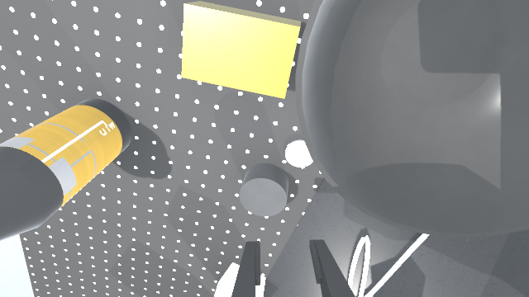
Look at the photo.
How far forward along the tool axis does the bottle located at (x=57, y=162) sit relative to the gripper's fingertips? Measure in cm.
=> 5.7 cm.
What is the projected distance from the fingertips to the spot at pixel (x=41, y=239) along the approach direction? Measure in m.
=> 0.148 m.
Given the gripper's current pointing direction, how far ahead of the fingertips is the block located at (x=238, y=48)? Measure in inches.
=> 3.4 in.
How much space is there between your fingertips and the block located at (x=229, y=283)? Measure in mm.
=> 182 mm.
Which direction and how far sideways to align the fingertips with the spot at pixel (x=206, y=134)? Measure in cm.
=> Left 5.3 cm.
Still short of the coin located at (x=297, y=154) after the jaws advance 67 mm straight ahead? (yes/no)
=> Yes.
